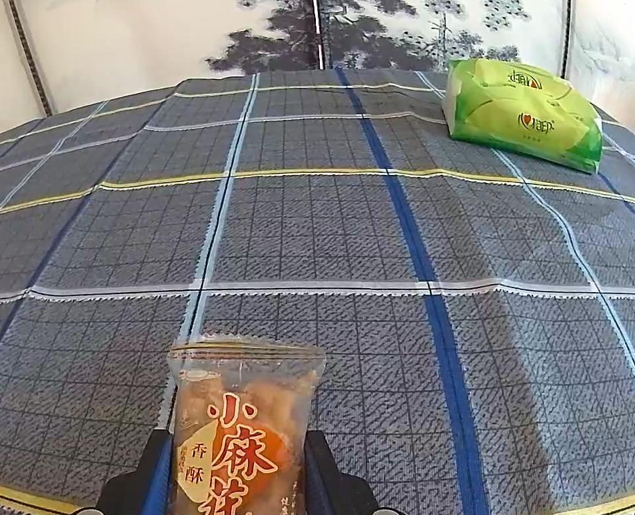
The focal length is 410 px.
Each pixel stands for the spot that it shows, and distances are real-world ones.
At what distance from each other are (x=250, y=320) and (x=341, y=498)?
9.8 centimetres

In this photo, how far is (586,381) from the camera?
144 millimetres

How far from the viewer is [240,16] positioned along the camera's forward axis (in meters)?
0.566

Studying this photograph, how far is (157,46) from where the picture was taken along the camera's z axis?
582 millimetres

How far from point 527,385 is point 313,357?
8.7 centimetres

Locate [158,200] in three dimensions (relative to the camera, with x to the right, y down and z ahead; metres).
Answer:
(-0.100, -0.039, 0.250)

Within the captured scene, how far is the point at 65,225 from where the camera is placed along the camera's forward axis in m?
0.234

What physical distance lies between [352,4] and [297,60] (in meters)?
0.134

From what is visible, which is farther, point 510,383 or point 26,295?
point 26,295

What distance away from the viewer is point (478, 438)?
12.6 centimetres

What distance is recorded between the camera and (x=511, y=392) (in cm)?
14.0

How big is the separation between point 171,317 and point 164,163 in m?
0.169

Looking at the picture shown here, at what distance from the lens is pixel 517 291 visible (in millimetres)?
182

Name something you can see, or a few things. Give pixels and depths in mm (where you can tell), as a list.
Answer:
- clear twist-snack packet (243,484)
- table (433,257): 201 mm

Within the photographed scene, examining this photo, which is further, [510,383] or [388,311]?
[388,311]

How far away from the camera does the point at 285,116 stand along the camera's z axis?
1.176 ft

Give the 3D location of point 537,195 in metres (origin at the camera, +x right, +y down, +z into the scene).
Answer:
(0.155, -0.049, 0.257)
